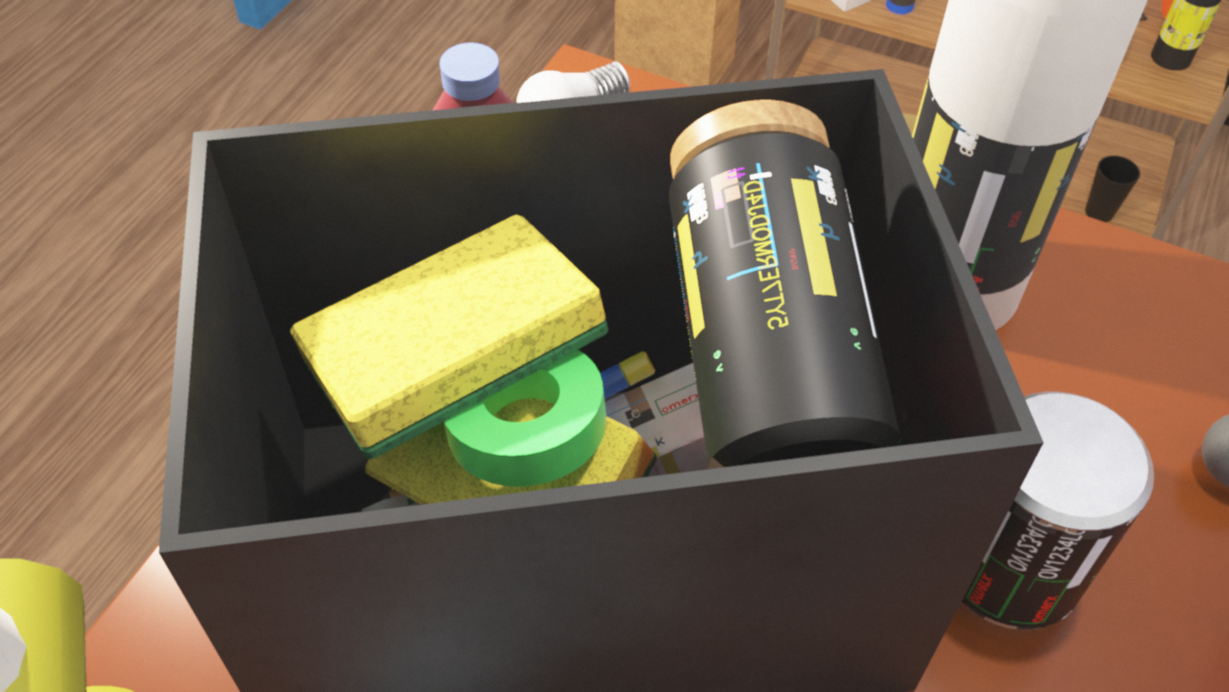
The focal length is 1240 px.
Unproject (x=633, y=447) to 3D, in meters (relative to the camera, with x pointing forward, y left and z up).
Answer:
(0.519, -0.008, -0.043)

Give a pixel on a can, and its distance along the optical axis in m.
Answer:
(1063,514), 0.539 m

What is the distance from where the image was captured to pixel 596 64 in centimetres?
88.7

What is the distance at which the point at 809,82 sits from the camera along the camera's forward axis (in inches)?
21.43

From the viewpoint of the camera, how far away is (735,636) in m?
0.521

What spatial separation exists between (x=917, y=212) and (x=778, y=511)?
5.90 inches

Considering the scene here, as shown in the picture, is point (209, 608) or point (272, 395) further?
point (272, 395)

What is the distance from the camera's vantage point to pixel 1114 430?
566 millimetres

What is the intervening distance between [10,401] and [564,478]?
157.2 centimetres

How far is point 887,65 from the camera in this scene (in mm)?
2302

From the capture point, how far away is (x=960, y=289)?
0.474m

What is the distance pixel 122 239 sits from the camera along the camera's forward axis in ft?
6.655

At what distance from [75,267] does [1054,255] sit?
1667mm

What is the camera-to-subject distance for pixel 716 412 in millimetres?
456

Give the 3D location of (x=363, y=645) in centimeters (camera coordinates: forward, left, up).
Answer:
(47.5, 9.6, -11.5)

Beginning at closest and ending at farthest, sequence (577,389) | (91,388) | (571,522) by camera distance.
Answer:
(571,522) < (577,389) < (91,388)

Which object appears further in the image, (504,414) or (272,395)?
(272,395)

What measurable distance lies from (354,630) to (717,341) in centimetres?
17.4
